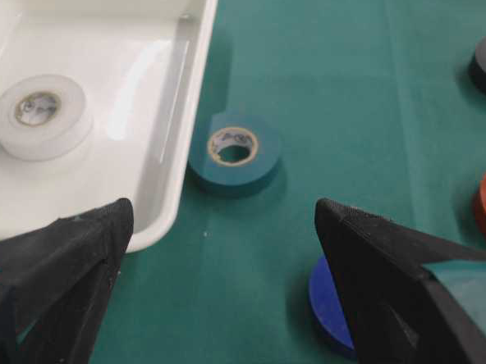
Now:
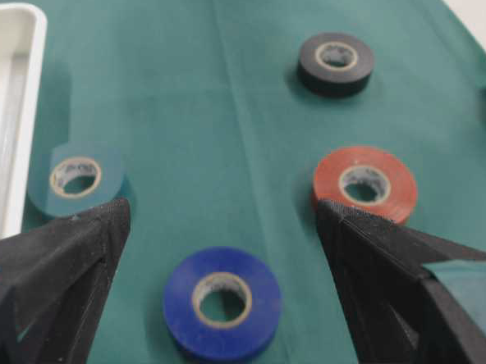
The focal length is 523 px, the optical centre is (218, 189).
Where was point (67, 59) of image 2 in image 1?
[231, 28]
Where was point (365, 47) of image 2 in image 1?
out of view
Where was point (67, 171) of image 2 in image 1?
[224, 139]
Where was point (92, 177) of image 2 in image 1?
[246, 148]
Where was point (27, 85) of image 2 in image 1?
[198, 49]
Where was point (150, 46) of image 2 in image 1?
[315, 25]
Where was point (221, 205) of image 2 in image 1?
[374, 197]
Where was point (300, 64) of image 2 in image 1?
[474, 63]
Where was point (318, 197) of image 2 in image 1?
[484, 207]
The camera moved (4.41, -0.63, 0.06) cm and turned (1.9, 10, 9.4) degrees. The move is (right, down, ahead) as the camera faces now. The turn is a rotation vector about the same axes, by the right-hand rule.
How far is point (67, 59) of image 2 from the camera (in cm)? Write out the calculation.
Match in image 1: (231, 28)
Lens distortion: small
Without the rotation = (231, 28) rotated by (-1.9, -10, -9.4) degrees = (114, 52)
Parallax in x = 114 − 67 = 47 px
Pixels from centre = 114 − 218 = -104 px
Depth = (focal length × move right − pixels from centre × move ahead) / parallax = (523 × 4.41 − (-104) × 0.06) / 47 = (2306.43 − (-6.24)) / 47 = 2312.67 / 47 = 49.2 cm
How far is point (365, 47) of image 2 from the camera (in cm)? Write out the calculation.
Match in image 1: out of view, so can't triangulate
Depth ≈ 46.7 cm
